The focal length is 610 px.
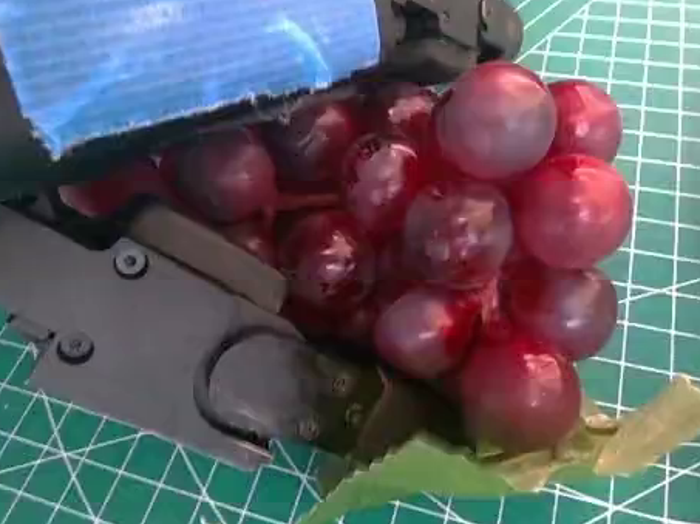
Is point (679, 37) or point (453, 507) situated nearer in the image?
point (453, 507)

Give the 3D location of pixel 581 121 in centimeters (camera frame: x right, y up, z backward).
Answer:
(3.7, 2.2, -9.4)

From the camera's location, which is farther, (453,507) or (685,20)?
(685,20)

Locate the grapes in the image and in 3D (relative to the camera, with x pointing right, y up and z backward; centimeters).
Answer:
(484, 240), at (2.1, 0.3, -9.4)

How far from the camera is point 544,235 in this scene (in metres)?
0.092

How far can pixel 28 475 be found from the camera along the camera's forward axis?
0.131m

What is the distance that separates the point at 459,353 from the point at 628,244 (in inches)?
2.40

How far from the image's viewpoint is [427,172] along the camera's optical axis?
0.099 metres

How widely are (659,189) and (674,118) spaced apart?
25mm

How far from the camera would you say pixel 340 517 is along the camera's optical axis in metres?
0.114

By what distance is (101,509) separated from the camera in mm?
125

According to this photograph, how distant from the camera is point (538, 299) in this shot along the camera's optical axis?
0.315ft

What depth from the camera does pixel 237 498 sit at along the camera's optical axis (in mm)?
121

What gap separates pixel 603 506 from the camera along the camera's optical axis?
0.353ft

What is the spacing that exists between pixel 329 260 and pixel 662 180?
0.298 feet

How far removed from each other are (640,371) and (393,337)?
0.056 m

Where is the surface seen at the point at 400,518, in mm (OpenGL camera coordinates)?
(10, -47, -113)
